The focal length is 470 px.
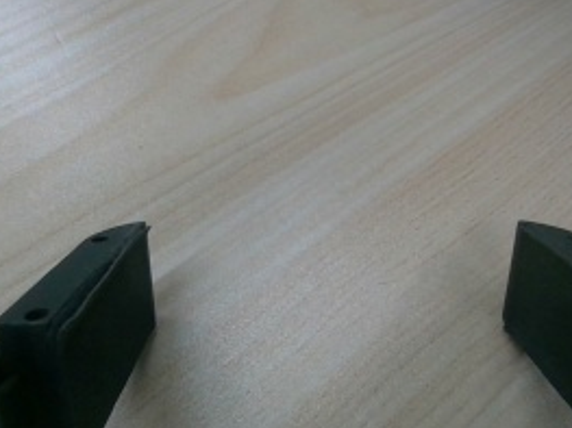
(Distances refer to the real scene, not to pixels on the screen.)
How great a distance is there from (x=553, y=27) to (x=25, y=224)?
0.540 ft

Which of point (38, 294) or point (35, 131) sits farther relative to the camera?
point (35, 131)

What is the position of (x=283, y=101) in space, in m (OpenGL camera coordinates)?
(-0.001, 0.032, -0.133)

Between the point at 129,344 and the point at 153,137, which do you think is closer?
the point at 129,344

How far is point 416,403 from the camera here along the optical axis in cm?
9.4

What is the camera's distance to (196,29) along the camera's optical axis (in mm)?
148

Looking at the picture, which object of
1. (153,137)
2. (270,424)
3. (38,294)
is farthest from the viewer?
(153,137)

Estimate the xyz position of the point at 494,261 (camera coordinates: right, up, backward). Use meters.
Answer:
(0.048, -0.011, -0.108)

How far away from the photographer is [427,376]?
9.6cm

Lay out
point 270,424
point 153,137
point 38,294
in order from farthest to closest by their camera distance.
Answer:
1. point 153,137
2. point 270,424
3. point 38,294

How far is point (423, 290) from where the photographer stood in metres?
0.105

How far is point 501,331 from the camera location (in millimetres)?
101

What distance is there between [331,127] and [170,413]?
0.265ft

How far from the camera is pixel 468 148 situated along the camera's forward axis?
0.124 meters

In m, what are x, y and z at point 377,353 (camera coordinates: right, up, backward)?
(0.019, -0.029, -0.099)

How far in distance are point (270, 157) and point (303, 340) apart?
0.048 metres

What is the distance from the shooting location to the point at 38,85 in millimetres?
137

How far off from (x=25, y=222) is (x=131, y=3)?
0.271ft

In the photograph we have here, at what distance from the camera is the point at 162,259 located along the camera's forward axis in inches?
4.33

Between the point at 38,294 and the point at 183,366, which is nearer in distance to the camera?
the point at 38,294

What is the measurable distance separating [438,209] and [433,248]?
1.1cm

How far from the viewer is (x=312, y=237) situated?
11.2 centimetres
